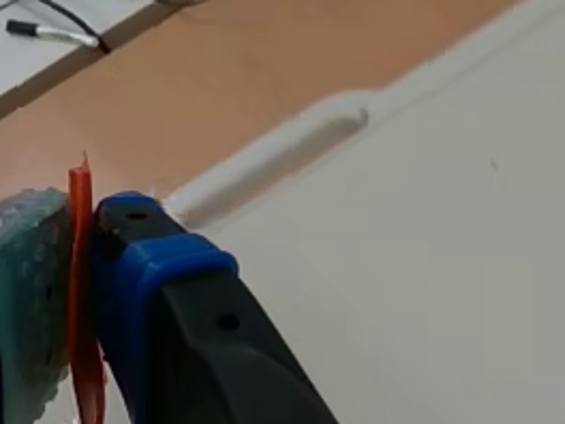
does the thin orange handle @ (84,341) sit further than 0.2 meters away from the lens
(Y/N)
N
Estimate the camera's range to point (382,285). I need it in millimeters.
342
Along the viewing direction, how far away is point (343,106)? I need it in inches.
16.5
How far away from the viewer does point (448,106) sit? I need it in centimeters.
39.4
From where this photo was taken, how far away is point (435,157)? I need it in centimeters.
37.6
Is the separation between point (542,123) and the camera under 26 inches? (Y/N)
Y
